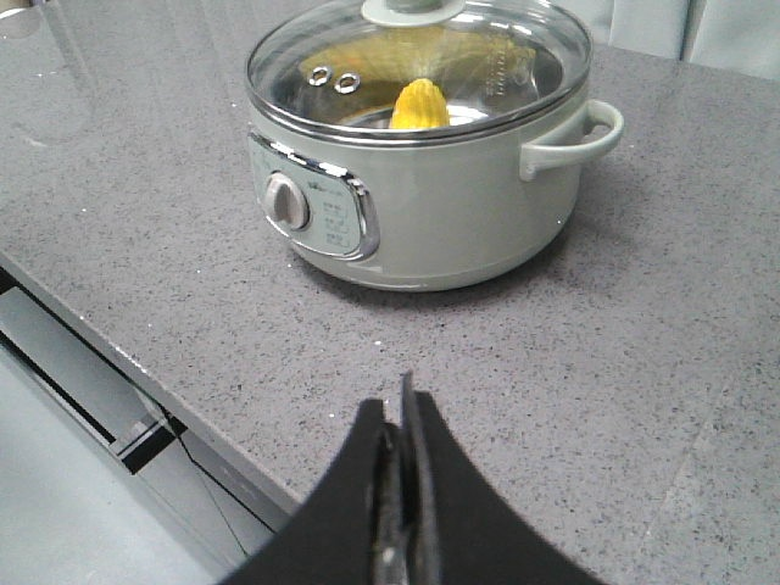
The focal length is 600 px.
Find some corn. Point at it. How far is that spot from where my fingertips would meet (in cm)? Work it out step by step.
Where the fingertips would meet: at (401, 442), depth: about 11.7 cm
Corn: at (421, 106), depth: about 46.7 cm
Ahead = object depth - fingertip depth = 46.7 - 11.7 = 35.0 cm
Right of the fingertips: about 2.4 cm
Down from the fingertips: about -16.5 cm
Straight-line distance = sqrt(ahead^2 + right^2 + down^2) = sqrt(35.0^2 + 2.4^2 + (-16.5)^2) = 38.8 cm
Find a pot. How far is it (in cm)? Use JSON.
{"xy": [418, 151], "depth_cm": 33.8}
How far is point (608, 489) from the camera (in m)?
0.322
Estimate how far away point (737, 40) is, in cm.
63.7
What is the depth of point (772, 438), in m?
0.337
